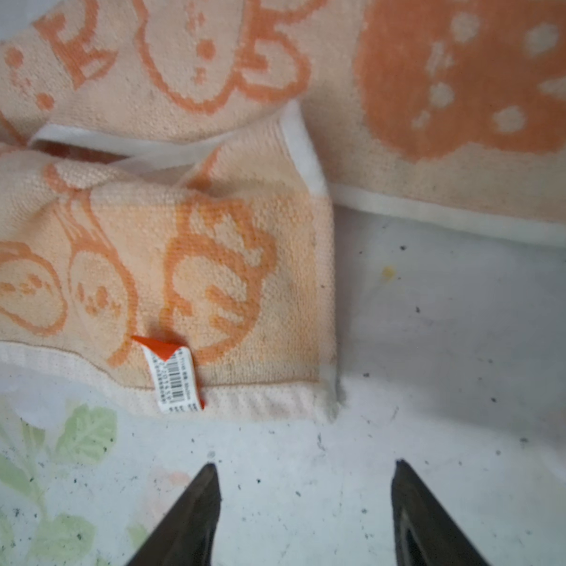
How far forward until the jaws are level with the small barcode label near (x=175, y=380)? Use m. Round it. 0.04
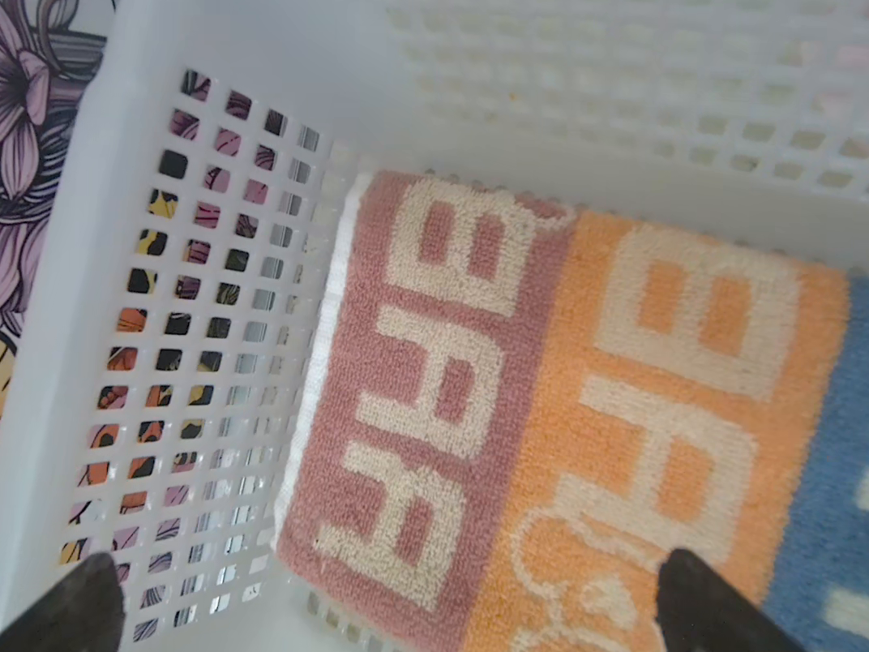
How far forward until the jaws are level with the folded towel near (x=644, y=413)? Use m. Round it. 0.05
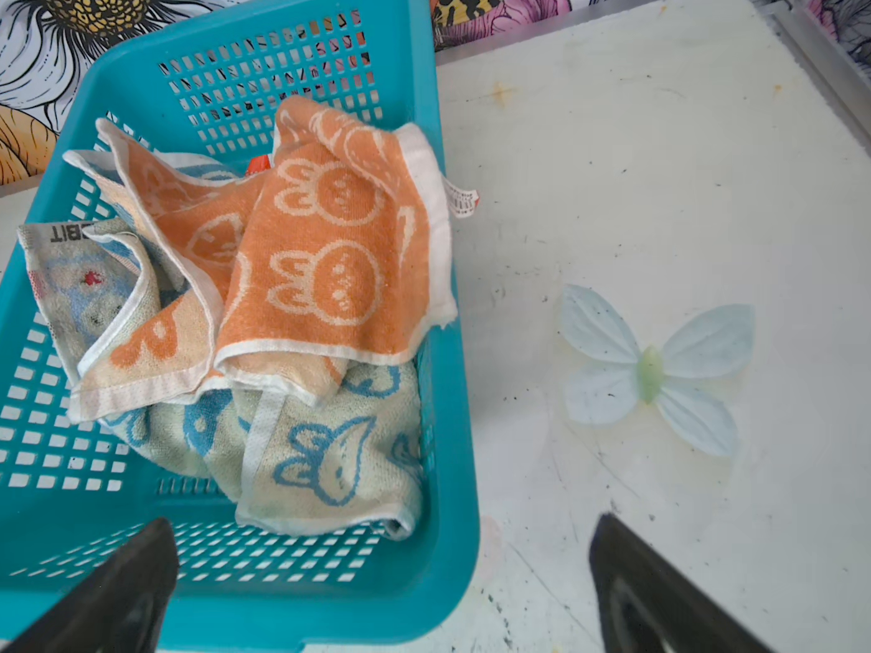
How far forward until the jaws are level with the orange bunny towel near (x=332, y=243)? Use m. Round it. 0.17
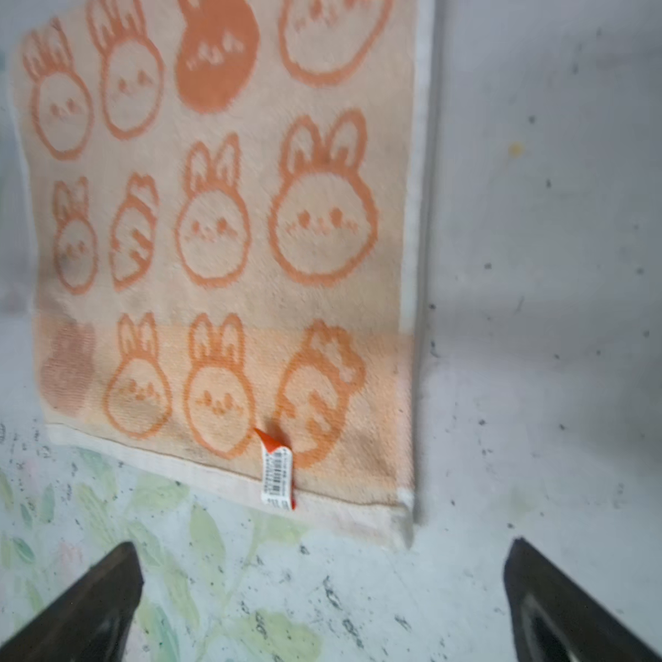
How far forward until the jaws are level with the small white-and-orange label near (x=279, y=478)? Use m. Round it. 0.07
